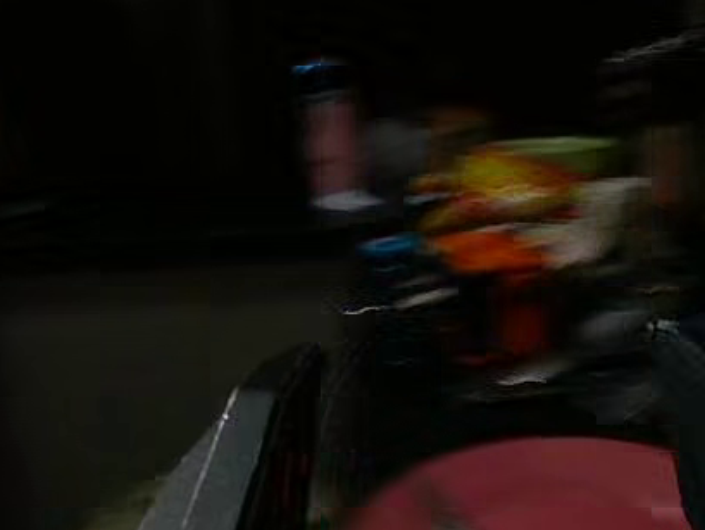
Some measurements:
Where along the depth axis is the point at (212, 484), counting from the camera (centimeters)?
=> It's roughly 7.6 centimeters from the lens.
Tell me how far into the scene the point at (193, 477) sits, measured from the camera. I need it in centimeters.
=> Somewhere near 7.8 centimeters.
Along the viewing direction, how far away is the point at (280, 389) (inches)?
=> Roughly 3.3 inches from the viewpoint.
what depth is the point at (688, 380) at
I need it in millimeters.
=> The point at (688, 380) sits about 87 millimeters away.
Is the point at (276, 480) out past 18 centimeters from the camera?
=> No
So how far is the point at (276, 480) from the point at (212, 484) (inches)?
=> Just about 0.4 inches.
